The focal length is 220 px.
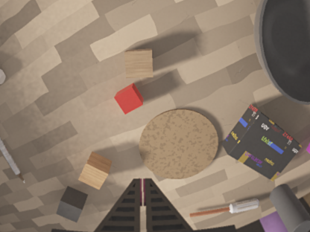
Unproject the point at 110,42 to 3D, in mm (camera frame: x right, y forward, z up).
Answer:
(-46, 217, 78)

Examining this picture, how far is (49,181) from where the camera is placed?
0.28 m

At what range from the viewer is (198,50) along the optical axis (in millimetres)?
221

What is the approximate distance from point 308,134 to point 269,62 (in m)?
0.14

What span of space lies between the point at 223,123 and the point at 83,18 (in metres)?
0.20

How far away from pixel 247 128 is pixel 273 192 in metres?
0.15

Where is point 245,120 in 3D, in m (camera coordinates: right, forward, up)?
(0.105, 0.238, -0.005)

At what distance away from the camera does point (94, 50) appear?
219 millimetres

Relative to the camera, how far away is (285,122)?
0.25 m

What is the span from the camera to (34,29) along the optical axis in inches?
8.13

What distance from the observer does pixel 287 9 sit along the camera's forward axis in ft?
0.65

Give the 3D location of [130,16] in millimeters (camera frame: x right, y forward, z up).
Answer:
(-24, 207, 103)

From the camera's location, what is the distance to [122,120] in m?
0.25

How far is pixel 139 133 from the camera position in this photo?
25.5cm

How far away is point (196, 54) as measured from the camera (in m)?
0.22
